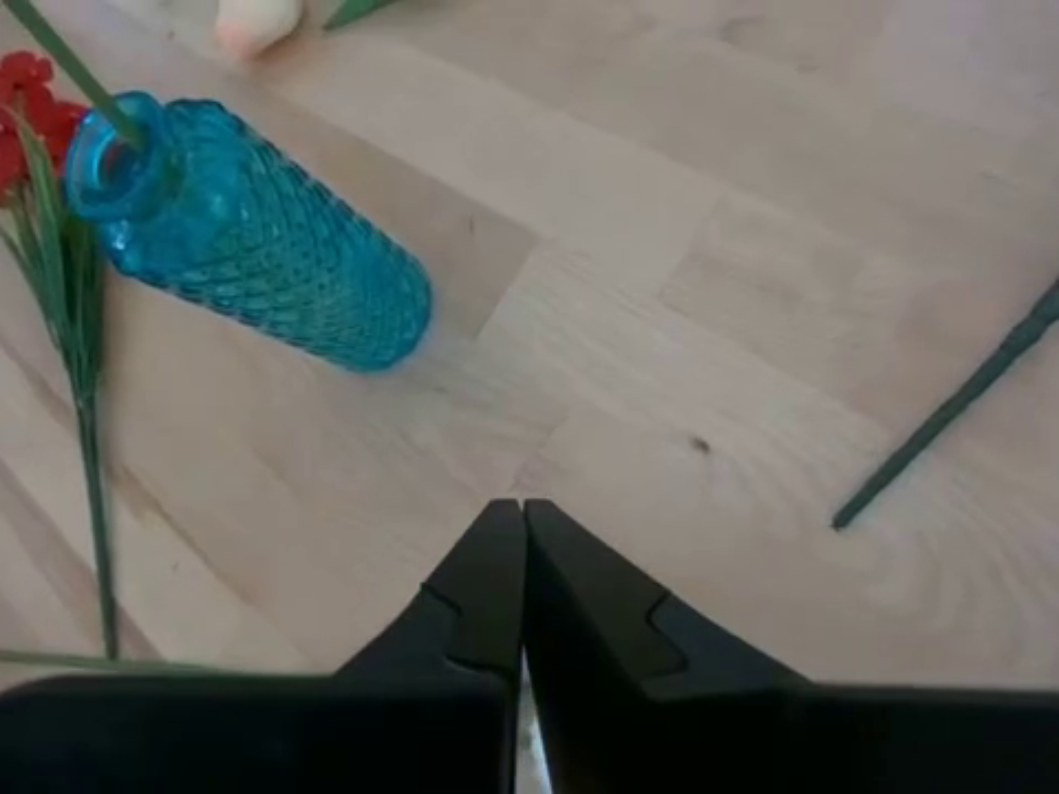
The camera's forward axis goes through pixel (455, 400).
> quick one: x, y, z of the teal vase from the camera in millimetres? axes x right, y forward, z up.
(-62, 187, 46)
